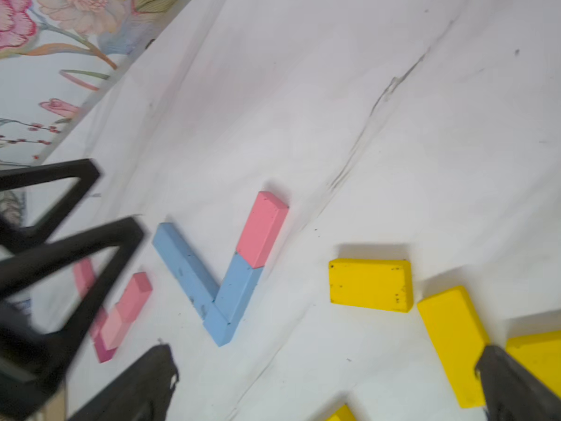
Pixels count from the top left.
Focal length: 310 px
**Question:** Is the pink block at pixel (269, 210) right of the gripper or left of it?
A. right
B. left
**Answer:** B

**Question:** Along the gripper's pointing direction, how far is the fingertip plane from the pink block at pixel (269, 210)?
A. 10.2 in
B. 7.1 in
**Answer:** B

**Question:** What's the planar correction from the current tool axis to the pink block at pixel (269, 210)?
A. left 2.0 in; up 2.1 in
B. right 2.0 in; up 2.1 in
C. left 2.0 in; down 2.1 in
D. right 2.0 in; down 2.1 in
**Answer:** C

